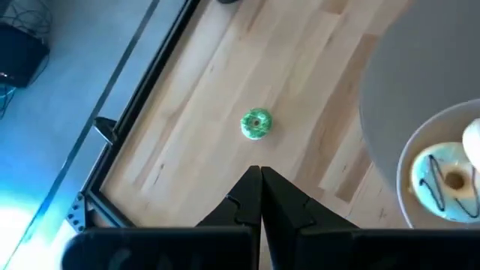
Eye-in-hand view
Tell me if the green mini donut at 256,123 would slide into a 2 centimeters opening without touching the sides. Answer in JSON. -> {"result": false}
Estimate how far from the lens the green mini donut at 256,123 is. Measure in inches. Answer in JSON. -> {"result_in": 14.6}
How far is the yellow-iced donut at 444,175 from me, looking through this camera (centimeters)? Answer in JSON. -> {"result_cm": 25.9}
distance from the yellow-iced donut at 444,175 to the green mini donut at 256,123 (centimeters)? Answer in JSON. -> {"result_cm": 23.5}
